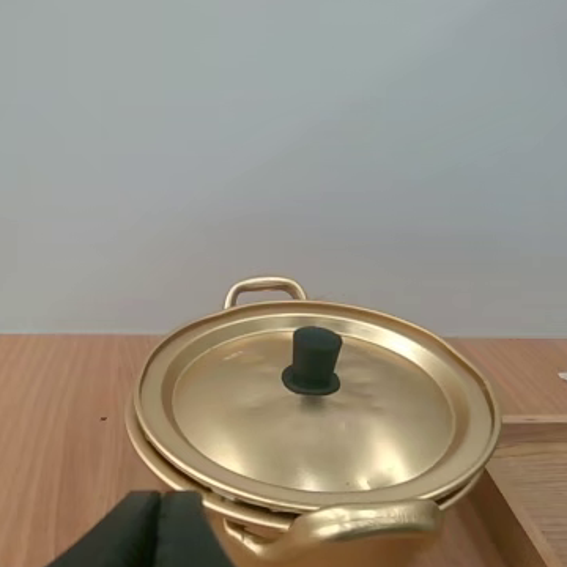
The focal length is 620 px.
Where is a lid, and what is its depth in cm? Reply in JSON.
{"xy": [298, 405], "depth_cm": 27.4}
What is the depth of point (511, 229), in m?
0.464
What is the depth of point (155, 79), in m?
0.395
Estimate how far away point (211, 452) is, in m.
0.253
